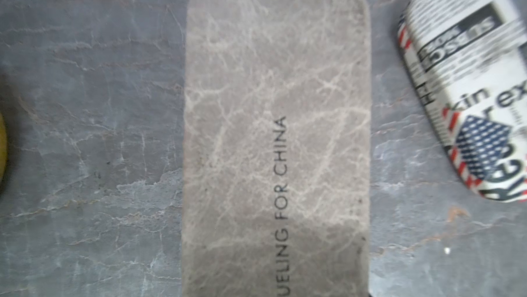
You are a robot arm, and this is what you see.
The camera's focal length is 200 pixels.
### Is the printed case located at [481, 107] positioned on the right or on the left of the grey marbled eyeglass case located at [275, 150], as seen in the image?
Right.

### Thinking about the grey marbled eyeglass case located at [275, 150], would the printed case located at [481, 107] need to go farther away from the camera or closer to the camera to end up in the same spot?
Closer.

